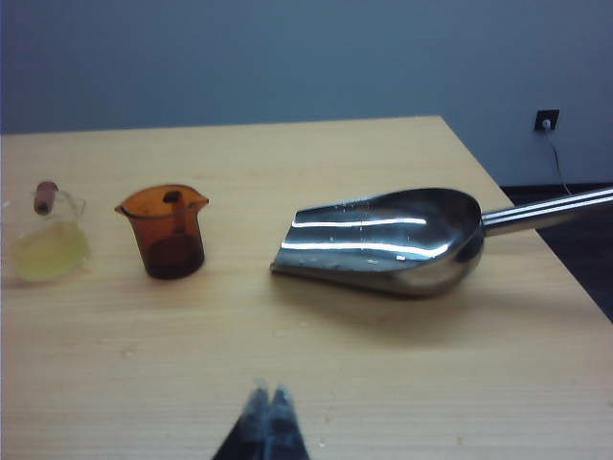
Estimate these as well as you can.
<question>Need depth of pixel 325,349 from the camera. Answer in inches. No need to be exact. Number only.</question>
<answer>12</answer>
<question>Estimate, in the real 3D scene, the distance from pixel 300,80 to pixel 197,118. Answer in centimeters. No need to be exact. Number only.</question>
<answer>41</answer>
